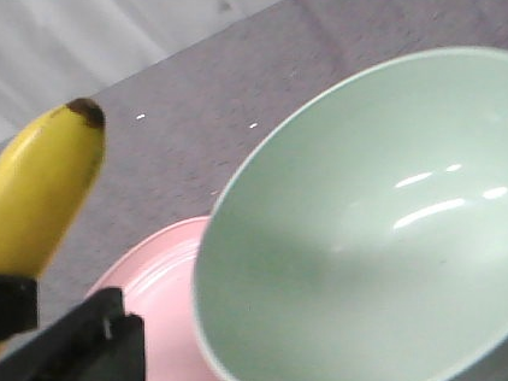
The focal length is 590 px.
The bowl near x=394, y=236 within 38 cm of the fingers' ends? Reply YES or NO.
YES

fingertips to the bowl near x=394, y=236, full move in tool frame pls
right 4.2 cm, down 9.7 cm, forward 22.3 cm

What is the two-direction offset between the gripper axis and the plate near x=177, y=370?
left 10.0 cm, down 20.2 cm

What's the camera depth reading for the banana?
23.0 cm

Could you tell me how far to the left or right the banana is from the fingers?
left 11.6 cm

